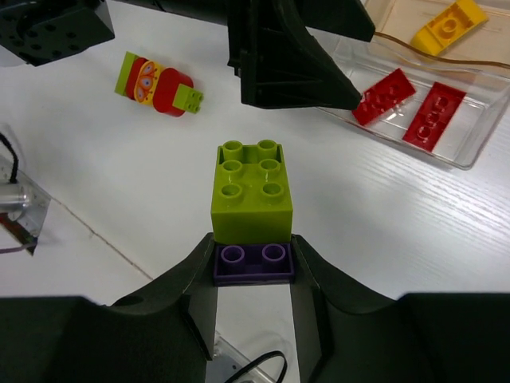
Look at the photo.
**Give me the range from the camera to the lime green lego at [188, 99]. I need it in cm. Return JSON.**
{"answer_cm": 42.3}

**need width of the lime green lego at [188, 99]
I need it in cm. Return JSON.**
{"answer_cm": 3.5}

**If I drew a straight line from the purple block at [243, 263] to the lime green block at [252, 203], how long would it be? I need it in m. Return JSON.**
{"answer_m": 0.024}

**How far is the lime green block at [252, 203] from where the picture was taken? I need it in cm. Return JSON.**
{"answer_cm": 12.4}

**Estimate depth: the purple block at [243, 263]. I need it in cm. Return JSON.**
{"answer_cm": 12.4}

